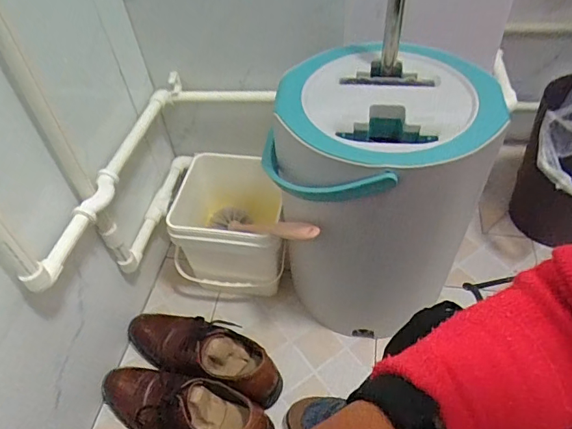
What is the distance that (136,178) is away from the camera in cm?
83.8

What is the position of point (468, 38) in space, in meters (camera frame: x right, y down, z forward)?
(0.243, -0.235, 0.612)

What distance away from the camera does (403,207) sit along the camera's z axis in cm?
57.2

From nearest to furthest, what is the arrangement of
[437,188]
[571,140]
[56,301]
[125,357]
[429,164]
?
[429,164]
[437,188]
[56,301]
[571,140]
[125,357]

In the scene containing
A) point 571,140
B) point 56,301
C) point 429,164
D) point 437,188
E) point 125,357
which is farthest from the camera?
point 125,357

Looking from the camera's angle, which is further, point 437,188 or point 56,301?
point 56,301

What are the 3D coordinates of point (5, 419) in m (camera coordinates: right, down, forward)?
(-0.380, 0.278, 0.621)

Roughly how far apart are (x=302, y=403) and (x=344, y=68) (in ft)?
1.608

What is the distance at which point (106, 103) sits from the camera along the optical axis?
0.741 meters

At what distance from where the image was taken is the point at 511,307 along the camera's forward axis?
271mm

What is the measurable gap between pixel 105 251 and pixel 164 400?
0.250 m

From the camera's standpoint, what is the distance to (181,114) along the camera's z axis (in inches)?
35.21

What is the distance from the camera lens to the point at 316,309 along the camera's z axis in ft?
2.659

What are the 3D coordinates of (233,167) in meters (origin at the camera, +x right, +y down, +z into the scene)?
(-0.100, -0.089, 0.866)

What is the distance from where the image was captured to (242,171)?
863 millimetres

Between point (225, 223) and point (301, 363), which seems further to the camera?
point (225, 223)

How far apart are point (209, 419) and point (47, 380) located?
238 mm

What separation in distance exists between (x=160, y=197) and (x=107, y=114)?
196 millimetres

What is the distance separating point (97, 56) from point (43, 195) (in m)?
0.245

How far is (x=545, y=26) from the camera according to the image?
109.4 cm

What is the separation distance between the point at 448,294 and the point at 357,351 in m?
0.216

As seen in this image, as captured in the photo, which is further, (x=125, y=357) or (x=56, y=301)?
(x=125, y=357)

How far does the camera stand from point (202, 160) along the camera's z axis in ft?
2.906
